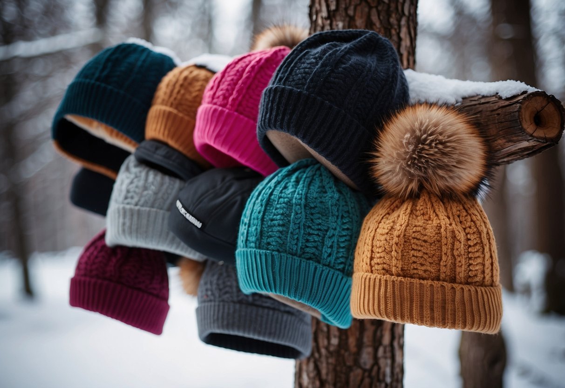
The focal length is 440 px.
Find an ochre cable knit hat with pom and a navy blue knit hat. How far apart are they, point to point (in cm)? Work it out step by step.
Ochre cable knit hat with pom: at (429, 227), depth: about 58.8 cm
Navy blue knit hat: at (333, 101), depth: about 63.5 cm
Gap in the image plane: about 21.5 cm
Depth gap = 63.5 - 58.8 = 4.7 cm
Total distance = sqrt(gap in the image plane^2 + depth gap^2) = sqrt(21.5^2 + 4.7^2) = 22.0 cm
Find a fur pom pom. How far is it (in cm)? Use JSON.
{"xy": [431, 154], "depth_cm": 60.4}
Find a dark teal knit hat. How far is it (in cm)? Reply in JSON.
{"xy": [302, 239], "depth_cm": 64.3}
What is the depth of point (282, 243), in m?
0.640
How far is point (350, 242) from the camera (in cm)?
65.9
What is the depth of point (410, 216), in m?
0.603
